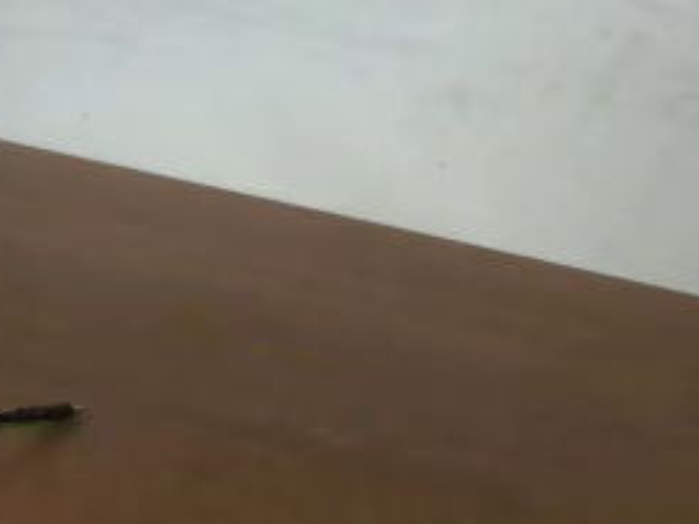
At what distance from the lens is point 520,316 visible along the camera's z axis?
55.4 cm

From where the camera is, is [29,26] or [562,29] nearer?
[562,29]

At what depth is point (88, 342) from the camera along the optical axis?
46.4cm

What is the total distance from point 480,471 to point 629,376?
0.461 feet

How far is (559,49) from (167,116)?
0.902ft

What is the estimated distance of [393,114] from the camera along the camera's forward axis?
617mm

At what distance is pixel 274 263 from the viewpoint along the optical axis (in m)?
0.57

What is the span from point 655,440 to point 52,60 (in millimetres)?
484

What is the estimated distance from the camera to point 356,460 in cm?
40.6

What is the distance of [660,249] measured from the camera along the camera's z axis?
23.96 inches

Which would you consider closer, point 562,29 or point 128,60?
point 562,29

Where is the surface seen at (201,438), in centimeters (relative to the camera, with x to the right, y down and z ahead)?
(-6.6, 7.9, 40.6)

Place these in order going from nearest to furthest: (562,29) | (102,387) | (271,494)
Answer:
(271,494)
(102,387)
(562,29)

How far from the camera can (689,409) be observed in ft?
1.58

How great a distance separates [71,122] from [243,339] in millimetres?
284

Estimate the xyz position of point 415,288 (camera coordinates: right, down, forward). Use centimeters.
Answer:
(4.1, 1.7, 56.7)

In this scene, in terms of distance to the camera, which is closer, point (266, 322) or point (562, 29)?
point (266, 322)

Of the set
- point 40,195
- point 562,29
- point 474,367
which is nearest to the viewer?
point 474,367

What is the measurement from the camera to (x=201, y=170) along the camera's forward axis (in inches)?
26.38

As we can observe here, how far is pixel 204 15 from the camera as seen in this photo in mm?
622

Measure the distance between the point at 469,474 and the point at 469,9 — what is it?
306mm

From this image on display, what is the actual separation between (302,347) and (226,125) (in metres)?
0.23

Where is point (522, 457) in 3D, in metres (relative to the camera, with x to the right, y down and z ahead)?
(0.081, 0.092, 0.425)
